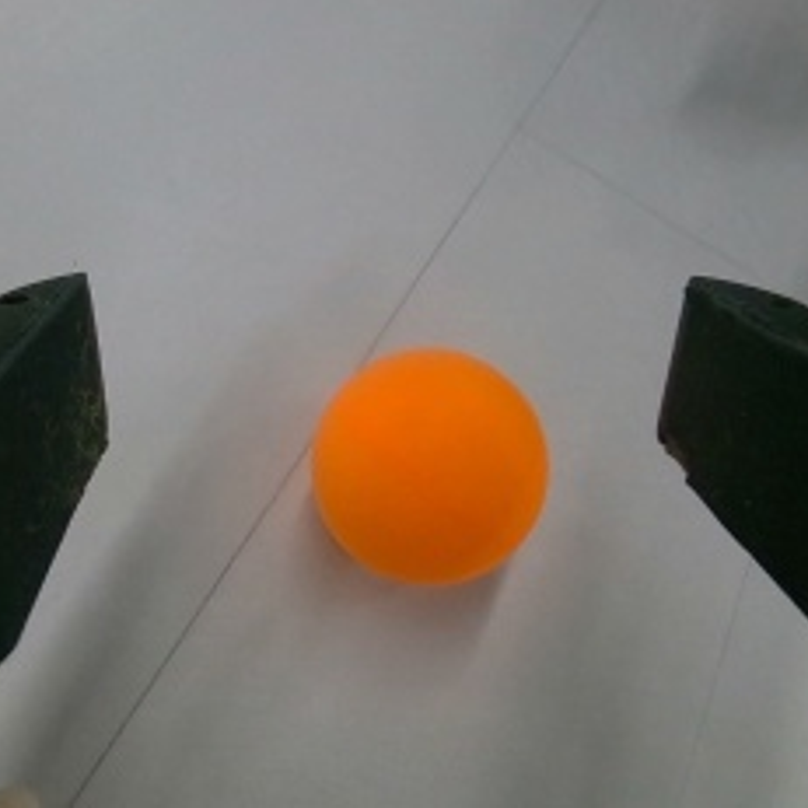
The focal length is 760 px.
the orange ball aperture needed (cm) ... 3.8
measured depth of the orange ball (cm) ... 11.4
